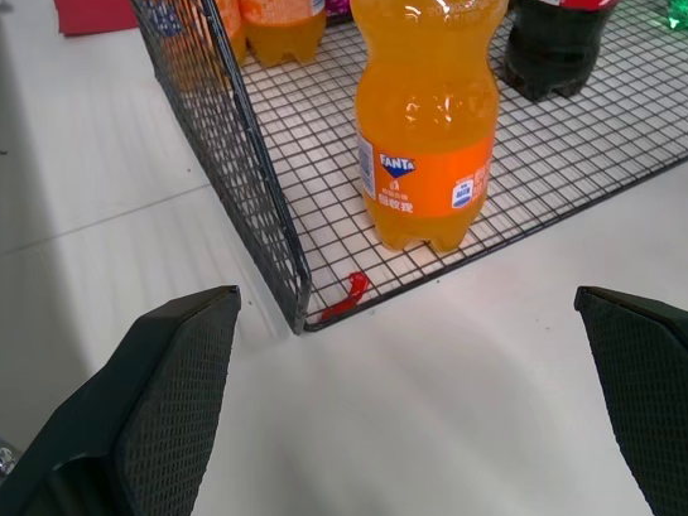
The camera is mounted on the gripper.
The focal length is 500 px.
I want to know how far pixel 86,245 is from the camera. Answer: Somewhere near 26.8cm.
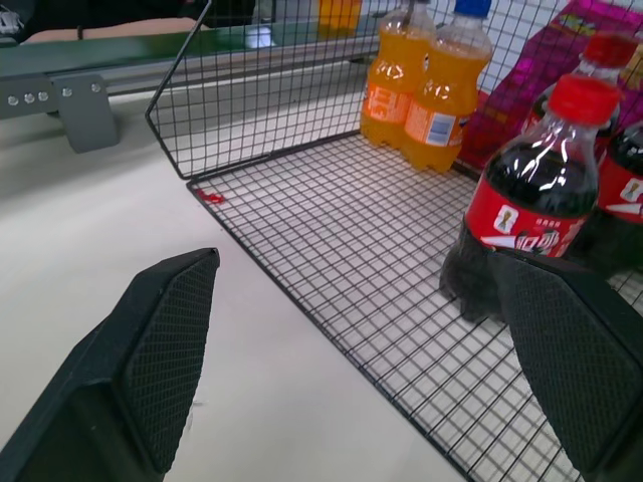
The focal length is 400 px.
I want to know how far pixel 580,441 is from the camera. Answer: Somewhere near 6.8cm.
